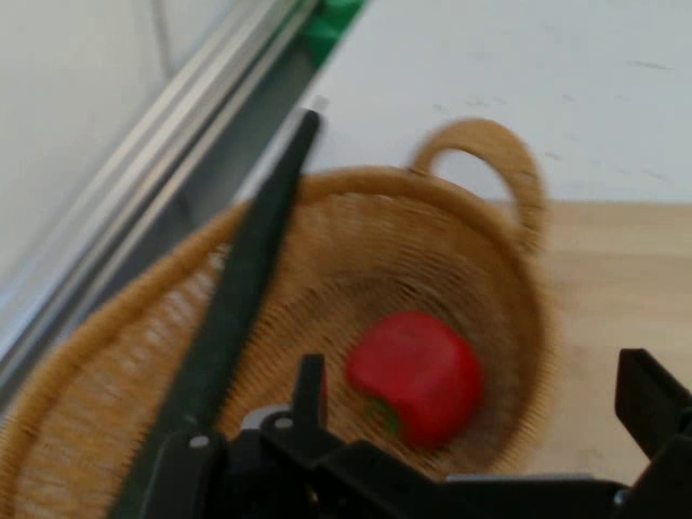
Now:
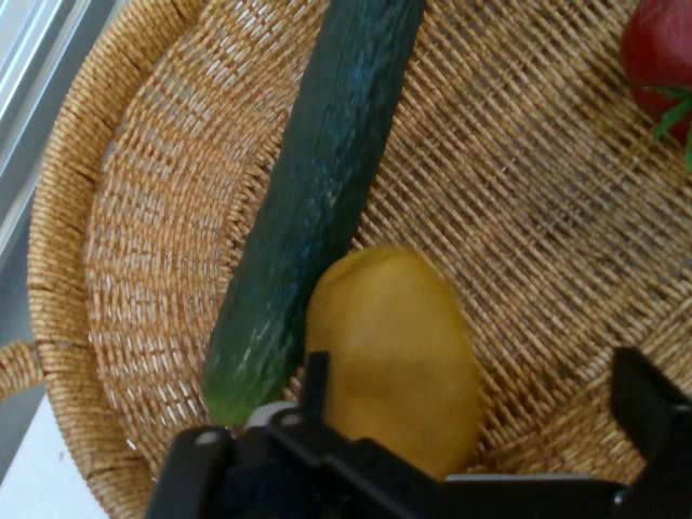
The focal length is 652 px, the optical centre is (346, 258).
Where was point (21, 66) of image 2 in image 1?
[4, 350]
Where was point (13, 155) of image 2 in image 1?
out of view
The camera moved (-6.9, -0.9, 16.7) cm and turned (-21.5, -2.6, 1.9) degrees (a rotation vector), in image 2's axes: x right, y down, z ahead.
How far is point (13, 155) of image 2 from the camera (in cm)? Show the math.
Match in image 1: out of view, so can't triangulate
Depth by eye ≈ 41.7 cm
